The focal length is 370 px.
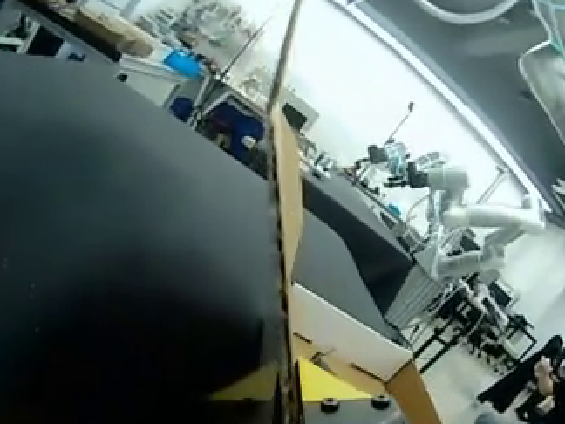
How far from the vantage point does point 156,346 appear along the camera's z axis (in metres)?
0.192

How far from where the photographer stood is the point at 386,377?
0.338m

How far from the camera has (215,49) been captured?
442.4 centimetres

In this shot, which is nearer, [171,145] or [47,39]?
[171,145]

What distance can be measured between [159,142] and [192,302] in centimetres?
33.8

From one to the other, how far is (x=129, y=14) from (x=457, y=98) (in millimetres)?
4230

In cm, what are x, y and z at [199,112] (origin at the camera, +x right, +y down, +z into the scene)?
(-96.4, -116.9, 411.6)

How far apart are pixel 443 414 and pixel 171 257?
2.608 meters

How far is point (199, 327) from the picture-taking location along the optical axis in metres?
0.234

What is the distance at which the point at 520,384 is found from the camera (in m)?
2.428

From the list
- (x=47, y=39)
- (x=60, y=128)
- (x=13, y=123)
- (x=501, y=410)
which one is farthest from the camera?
(x=47, y=39)

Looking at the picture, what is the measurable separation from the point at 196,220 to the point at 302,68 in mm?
4570

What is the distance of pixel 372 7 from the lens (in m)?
3.895

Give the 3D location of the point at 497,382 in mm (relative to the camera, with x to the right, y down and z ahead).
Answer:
(1918, 1489, 2594)

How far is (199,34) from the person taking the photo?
4356mm

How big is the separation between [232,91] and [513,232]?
355.1cm

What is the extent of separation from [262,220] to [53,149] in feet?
1.016

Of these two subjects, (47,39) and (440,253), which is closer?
(440,253)

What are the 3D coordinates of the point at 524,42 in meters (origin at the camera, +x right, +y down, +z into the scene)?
(2.225, -1.625, 2.615)

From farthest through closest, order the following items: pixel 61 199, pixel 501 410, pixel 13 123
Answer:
pixel 501 410 → pixel 13 123 → pixel 61 199

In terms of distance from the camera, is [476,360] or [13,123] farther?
[476,360]

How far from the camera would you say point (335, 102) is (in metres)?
4.647

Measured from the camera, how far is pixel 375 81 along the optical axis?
14.943ft
